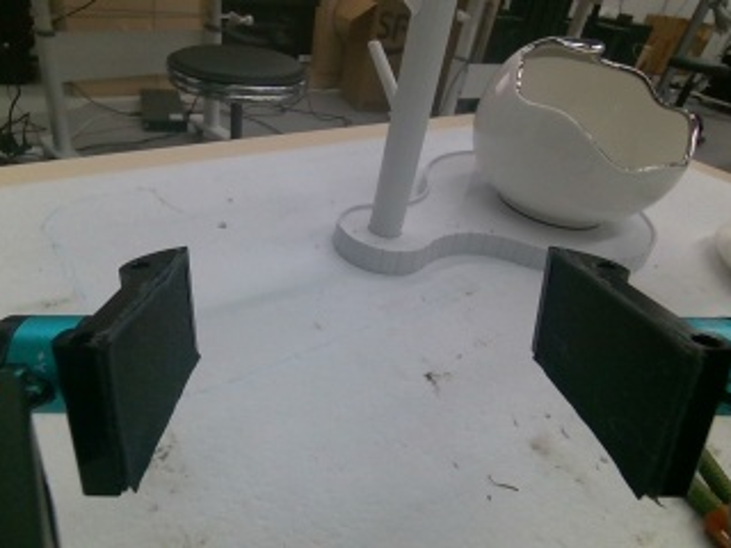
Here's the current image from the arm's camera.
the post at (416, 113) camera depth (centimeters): 25.8
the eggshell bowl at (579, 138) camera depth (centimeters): 29.1
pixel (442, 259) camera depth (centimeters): 31.2
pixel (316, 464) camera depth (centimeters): 17.8
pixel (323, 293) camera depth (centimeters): 26.2
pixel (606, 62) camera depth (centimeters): 36.1
